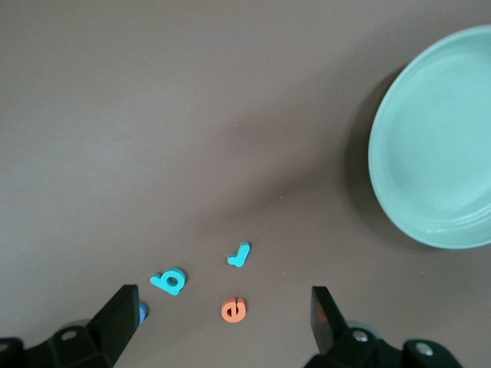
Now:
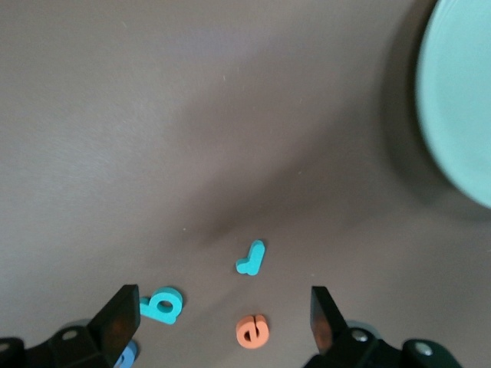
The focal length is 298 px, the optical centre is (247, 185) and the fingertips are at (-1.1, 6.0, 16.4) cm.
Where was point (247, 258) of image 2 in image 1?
[236, 254]
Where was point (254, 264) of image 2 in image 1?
[240, 258]
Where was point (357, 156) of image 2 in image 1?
[325, 191]
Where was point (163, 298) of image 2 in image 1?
[171, 275]
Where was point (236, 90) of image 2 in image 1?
[242, 134]
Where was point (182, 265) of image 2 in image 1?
[188, 253]
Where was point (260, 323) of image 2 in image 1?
[240, 304]
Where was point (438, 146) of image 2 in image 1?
[379, 192]
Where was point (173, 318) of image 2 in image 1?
[177, 291]
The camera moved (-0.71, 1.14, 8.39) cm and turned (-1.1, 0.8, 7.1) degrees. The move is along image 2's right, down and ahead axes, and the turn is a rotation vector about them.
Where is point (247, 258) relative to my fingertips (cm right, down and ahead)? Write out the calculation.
Same point in image 1: (236, 254)
Lens distortion: small
Corrected for the turn = (236, 254) rotated by (1.1, -0.8, -7.1) degrees = (240, 249)
Disparity in y = 249 - 258 = -9 px, too small to triangulate
Depth by eye ~ 22.2 cm
Right of the camera = (x - centre x) * depth / focal length = (247 - 247) * 22.2 / 298 = 0.0 cm
Down from the camera = (y - centre y) * depth / focal length = (258 - 185) * 22.2 / 298 = 5.4 cm
Offset = (right, down, depth) - fingertips = (0.0, 5.4, 22.2) - (-1.1, 6.0, 16.4) = (1.1, -0.6, 5.8) cm
Between the fingers? no
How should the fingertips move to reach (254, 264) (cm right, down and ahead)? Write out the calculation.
Same point in image 1: (240, 258)
Lens distortion: small
Corrected for the turn = (240, 258) rotated by (1.1, -0.8, -7.1) degrees = (245, 253)
Disparity in y = 253 - 264 = -11 px
Pixels from centre = 253 - 185 = 68 px
Depth = (focal length * move down - pixels from centre * move ahead) / disparity = (298 * 1.14 - 68 * 8.39) / (-11) = (339.72 - 570.52) / (-11) = -230.8 / (-11) = 21.0 cm
Right of the camera = (x - centre x) * depth / focal length = (254 - 247) * 21.0 / 298 = 0.5 cm
Down from the camera = (y - centre y) * depth / focal length = (264 - 185) * 21.0 / 298 = 5.6 cm
Offset = (right, down, depth) - fingertips = (0.5, 5.6, 21.0) - (-1.1, 6.0, 16.4) = (1.6, -0.4, 4.6) cm
Between the fingers? no
